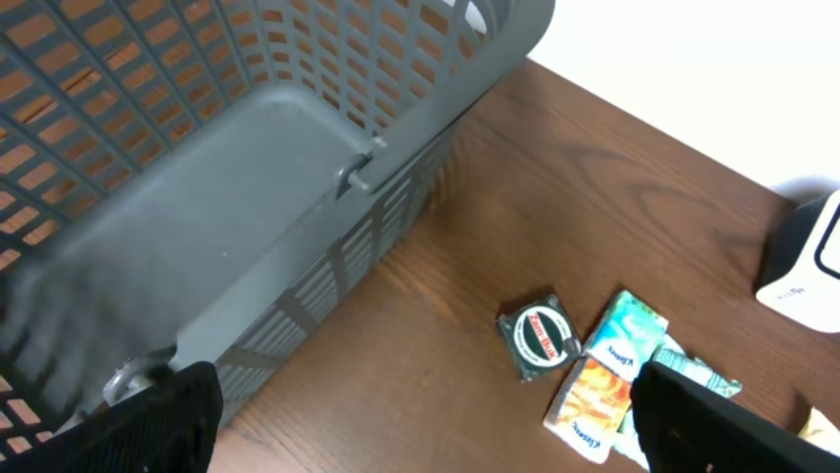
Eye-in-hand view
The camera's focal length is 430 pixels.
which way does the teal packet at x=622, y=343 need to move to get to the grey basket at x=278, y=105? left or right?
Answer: left
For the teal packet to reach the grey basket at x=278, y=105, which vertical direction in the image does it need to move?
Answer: up
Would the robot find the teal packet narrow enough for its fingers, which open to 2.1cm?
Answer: no
